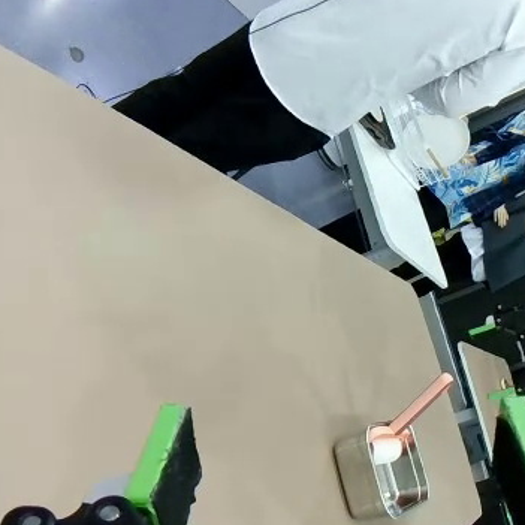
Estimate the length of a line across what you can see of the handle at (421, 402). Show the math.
Physical span ~ 10.7 cm
Opposite edges: (392, 431), (449, 376)
Span in pixels = sqrt((449 - 392)**2 + (431 - 376)**2) = 79 px
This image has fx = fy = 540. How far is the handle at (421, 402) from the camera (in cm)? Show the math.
Depth = focal length * physical span / span in pixels = 540 * 10.7 / 79 = 73.1 cm
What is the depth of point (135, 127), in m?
0.559
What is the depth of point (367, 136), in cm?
162.8
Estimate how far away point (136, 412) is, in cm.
41.2
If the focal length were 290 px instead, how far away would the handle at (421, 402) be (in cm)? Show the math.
Depth = focal length * physical span / span in pixels = 290 * 10.7 / 79 = 39.3 cm
